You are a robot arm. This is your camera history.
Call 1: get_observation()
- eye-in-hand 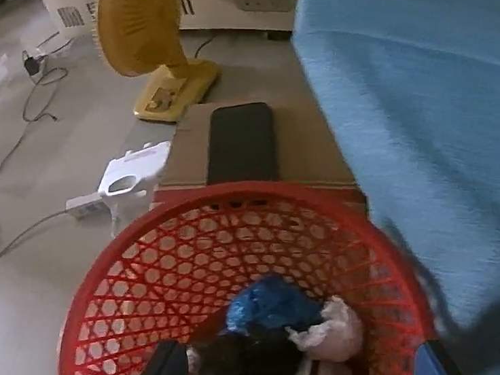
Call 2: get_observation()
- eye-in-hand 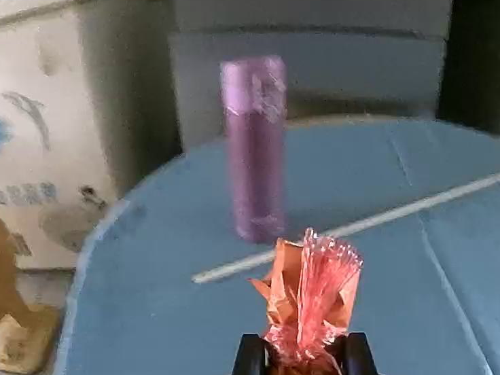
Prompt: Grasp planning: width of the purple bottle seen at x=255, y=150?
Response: 6.0 centimeters

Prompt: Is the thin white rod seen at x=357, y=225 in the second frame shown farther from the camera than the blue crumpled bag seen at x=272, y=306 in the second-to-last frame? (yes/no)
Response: Yes

